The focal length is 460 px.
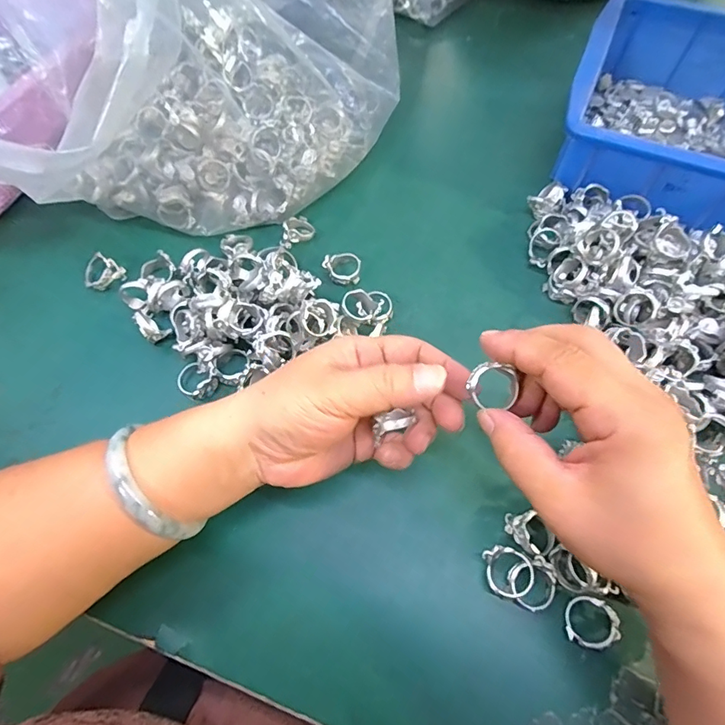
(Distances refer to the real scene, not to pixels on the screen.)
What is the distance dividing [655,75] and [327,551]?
0.490 m

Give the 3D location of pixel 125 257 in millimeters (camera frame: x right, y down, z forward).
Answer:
(-191, -84, 373)

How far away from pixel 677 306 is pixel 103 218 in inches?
17.18

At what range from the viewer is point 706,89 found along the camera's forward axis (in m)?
0.406

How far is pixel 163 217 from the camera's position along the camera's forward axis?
367mm

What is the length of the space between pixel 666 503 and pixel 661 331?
0.169 meters

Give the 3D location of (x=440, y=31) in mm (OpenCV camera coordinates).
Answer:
(81, -346, 483)

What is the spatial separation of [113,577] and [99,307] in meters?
0.200

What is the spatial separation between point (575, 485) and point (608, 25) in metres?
0.376

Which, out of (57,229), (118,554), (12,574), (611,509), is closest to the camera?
(611,509)

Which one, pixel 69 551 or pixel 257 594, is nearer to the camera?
pixel 69 551

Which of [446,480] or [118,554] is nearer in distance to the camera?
[118,554]

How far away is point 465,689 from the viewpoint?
9.77 inches

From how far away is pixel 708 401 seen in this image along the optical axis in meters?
0.288

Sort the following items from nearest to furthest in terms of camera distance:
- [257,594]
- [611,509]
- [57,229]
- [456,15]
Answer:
1. [611,509]
2. [257,594]
3. [57,229]
4. [456,15]

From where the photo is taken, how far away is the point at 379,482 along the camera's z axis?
0.291m

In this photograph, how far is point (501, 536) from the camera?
0.278 metres

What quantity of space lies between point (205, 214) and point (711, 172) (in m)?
0.365

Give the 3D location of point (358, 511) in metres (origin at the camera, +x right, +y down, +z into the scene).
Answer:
(-0.002, 0.092, 0.284)

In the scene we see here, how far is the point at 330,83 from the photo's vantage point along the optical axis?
393 millimetres

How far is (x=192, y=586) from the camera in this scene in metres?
0.269

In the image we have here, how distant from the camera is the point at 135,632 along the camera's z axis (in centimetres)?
26.0

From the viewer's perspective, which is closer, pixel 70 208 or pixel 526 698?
pixel 526 698
